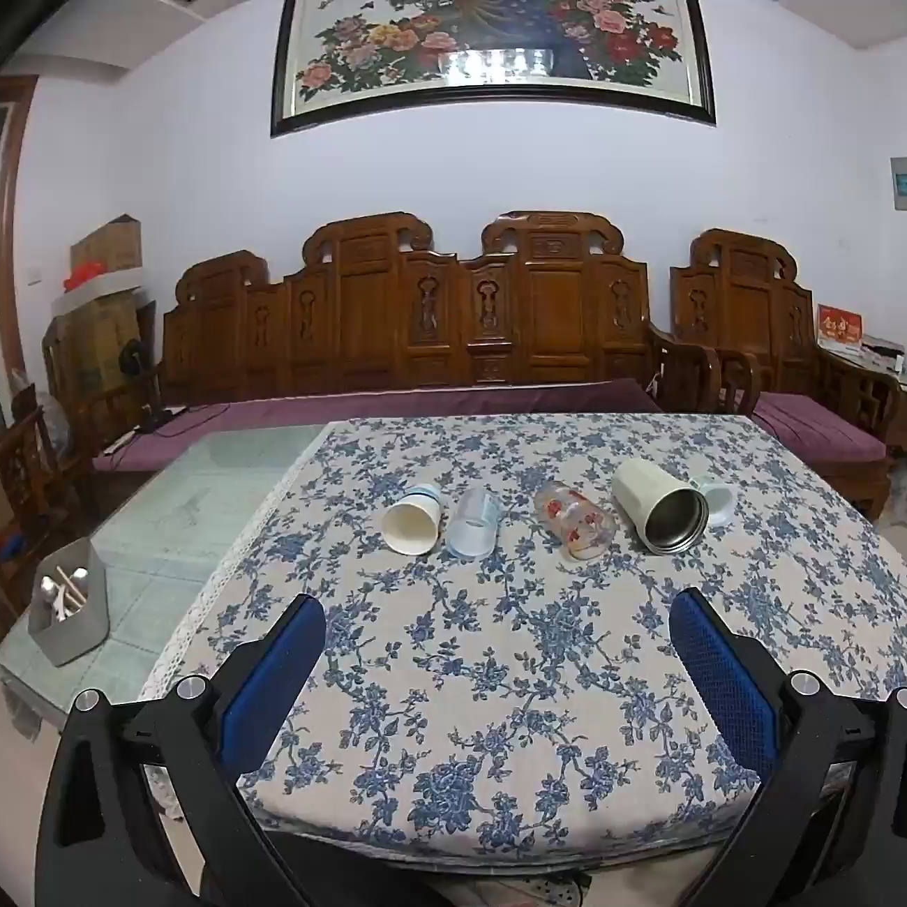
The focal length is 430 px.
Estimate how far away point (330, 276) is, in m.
1.444
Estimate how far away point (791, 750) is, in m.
0.048
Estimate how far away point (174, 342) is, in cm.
149.0
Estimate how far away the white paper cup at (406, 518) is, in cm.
52.6
